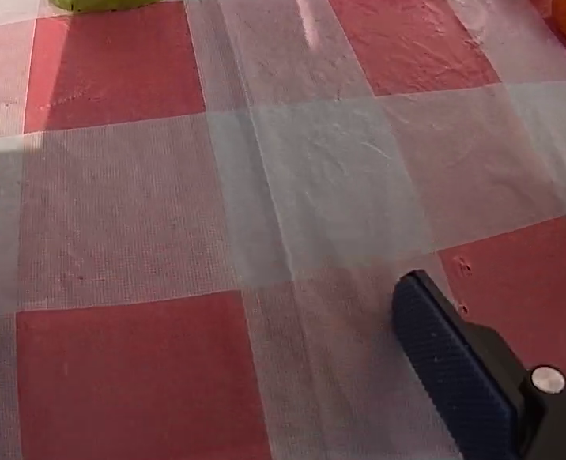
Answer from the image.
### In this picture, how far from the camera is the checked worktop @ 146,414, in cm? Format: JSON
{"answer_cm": 10.4}

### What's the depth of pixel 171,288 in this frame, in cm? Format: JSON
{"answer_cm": 11.8}

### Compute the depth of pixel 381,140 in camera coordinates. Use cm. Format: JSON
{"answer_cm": 14.8}

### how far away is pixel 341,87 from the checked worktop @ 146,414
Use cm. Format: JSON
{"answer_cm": 11.4}

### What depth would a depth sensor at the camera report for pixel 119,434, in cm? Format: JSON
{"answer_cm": 10.0}

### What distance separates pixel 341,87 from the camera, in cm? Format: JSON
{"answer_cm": 15.5}

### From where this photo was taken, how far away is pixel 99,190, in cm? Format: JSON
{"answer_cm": 12.6}

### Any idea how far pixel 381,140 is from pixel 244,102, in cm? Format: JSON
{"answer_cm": 4.4}

